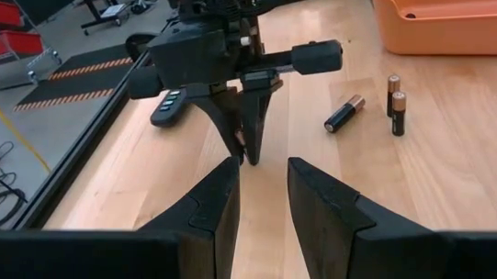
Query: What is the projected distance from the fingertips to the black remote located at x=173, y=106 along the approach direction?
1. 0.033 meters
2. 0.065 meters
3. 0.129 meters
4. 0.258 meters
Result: 4.
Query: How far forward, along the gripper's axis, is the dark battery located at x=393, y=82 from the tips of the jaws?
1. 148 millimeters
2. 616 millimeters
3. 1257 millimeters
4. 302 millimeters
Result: 1.
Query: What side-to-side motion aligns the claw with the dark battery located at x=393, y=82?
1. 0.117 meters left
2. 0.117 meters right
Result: 2.
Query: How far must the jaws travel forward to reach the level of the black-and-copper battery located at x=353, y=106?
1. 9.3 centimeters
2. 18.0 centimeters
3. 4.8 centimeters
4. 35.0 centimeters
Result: 2.
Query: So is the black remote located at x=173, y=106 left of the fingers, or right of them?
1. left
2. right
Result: 1.
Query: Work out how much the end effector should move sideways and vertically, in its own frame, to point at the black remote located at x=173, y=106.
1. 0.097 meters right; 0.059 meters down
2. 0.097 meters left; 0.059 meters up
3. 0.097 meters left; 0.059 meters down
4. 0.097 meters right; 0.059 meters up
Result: 3.
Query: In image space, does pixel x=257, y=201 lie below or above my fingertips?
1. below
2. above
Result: 1.
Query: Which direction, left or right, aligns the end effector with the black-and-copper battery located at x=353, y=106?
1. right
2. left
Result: 1.
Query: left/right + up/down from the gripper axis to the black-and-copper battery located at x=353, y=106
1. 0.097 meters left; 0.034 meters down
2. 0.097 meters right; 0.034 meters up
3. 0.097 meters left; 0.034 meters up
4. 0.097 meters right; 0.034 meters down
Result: 4.
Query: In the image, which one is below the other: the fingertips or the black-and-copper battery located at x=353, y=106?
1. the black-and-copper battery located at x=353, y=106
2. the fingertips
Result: 2.
